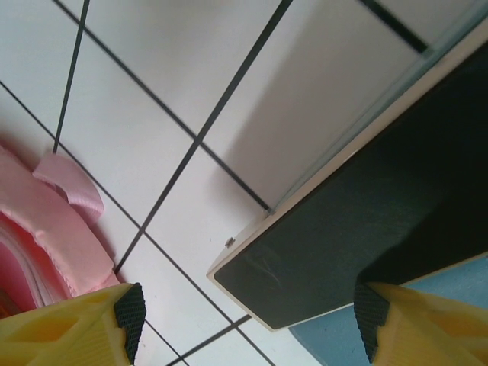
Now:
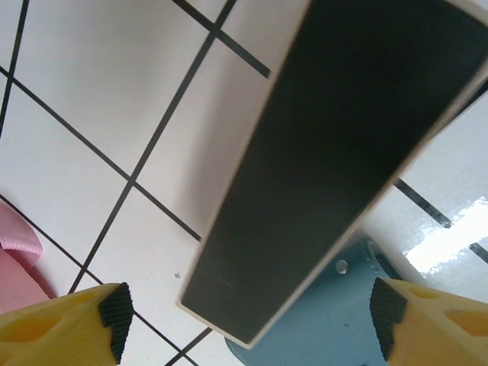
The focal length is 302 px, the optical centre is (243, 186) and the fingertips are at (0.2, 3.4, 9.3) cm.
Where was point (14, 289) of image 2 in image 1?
[77, 241]
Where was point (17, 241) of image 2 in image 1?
[82, 196]
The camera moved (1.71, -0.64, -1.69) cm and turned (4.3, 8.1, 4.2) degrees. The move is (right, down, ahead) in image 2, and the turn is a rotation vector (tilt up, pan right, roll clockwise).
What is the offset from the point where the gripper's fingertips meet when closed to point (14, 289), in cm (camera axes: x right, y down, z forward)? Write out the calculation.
Match in image 1: (77, 241)
Lens distortion: small
With the camera's turn undone = (77, 241) rotated by (-4.3, -8.1, -4.2) degrees = (18, 287)
Parallax in x = 18 - 14 = 4 px, too small to triangulate
Estimated depth: about 22.7 cm
Right of the camera: about -17.5 cm
Down from the camera: about 7.8 cm
From the fingertips = (right, down, depth) - fingertips = (-17.5, 7.8, 22.7) - (0.2, 3.4, 9.3) = (-17.7, 4.4, 13.4) cm
Between the fingers? no
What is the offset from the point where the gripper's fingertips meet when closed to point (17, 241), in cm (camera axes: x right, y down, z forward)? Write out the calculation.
Match in image 1: (82, 196)
Lens distortion: small
With the camera's turn undone = (82, 196) rotated by (-4.3, -8.1, -4.2) degrees = (23, 235)
Parallax in x = 23 - 17 = 6 px, too small to triangulate
Estimated depth: about 23.0 cm
Right of the camera: about -17.4 cm
Down from the camera: about 4.2 cm
From the fingertips = (right, down, depth) - fingertips = (-17.4, 4.2, 23.0) - (0.2, 3.4, 9.3) = (-17.6, 0.8, 13.7) cm
Between the fingers? no
